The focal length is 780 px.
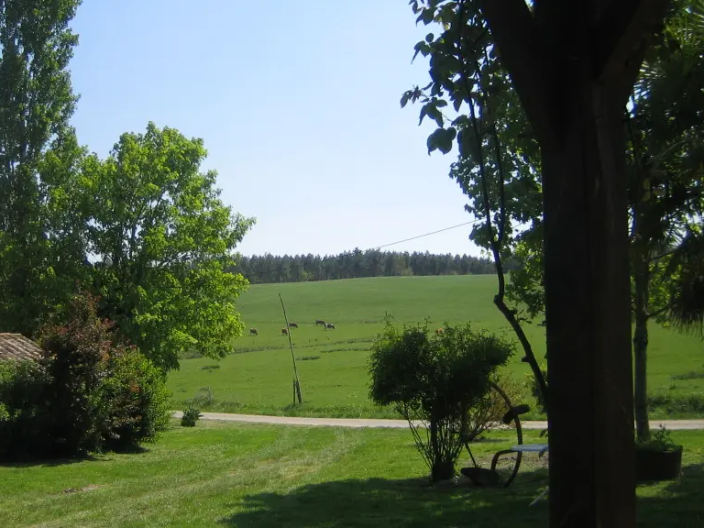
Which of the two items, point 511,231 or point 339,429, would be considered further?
point 339,429

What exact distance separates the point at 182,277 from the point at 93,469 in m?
18.9

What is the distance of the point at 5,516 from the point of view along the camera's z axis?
1217cm

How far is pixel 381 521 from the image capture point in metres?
10.3

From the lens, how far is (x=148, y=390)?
83.7ft

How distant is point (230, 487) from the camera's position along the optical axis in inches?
568

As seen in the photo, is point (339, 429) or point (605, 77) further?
point (339, 429)

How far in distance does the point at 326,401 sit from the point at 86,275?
15.9 meters

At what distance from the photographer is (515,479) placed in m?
14.2

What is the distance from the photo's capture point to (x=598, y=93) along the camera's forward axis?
8.63ft

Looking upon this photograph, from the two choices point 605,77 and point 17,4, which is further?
point 17,4

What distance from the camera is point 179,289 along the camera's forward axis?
118 feet

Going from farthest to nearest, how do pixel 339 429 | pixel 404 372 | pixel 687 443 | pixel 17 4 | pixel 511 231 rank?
pixel 17 4
pixel 339 429
pixel 687 443
pixel 404 372
pixel 511 231

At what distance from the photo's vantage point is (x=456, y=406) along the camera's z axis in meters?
14.0

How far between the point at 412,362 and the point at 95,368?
38.7ft

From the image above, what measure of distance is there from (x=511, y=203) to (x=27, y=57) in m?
33.6

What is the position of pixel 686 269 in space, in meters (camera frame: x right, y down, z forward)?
(4.65, 0.08, 11.17)

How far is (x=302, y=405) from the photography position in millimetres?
42761

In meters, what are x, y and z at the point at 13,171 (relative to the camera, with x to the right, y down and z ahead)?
(-16.38, -4.46, 37.03)

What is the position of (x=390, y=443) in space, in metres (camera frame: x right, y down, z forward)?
(1.16, 5.49, 24.03)

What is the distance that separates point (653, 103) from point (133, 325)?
90.5 feet

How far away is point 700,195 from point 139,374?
1912 cm

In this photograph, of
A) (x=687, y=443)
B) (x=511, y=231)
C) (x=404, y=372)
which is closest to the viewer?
(x=511, y=231)
